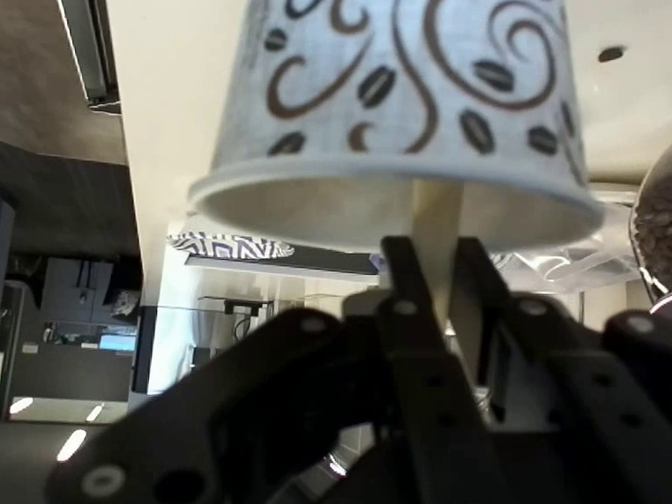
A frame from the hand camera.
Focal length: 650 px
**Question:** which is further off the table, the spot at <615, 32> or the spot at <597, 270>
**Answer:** spot at <597, 270>

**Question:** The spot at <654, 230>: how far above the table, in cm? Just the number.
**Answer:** 7.0

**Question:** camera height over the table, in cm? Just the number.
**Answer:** 14.7

